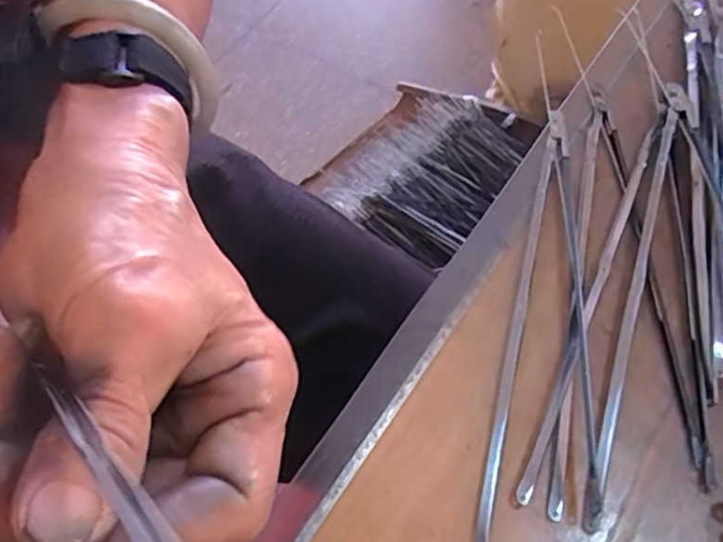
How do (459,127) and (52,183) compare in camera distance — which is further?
(459,127)

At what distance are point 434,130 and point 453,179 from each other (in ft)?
0.299

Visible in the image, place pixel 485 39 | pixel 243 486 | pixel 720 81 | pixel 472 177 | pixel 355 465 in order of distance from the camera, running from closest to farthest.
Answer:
pixel 243 486
pixel 355 465
pixel 720 81
pixel 472 177
pixel 485 39

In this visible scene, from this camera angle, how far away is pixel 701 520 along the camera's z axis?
20.3cm

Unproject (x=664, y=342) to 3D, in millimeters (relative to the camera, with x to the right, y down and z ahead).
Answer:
(113, 27, 235)

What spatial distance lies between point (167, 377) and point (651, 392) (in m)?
0.166

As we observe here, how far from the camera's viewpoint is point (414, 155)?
946 millimetres

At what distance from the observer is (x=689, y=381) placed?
0.224 metres

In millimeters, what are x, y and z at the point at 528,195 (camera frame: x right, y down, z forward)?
(70, -32, 272)

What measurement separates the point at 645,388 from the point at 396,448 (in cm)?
9.3

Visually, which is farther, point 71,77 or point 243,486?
point 71,77

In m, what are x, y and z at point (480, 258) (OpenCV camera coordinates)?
(0.048, -0.005, 0.260)

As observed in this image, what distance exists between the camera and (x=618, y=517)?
20.5 cm

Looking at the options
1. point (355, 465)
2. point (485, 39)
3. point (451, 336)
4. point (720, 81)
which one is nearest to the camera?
point (355, 465)

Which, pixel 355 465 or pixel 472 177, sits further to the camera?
pixel 472 177

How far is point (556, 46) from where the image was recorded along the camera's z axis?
0.825m

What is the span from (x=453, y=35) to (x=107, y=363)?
117.0 cm

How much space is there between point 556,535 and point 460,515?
0.103 feet

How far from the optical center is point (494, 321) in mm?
245

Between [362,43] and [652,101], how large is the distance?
39.43 inches

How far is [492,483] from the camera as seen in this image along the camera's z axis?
216 millimetres

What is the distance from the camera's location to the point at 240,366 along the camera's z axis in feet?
0.581

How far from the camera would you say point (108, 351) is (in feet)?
0.512
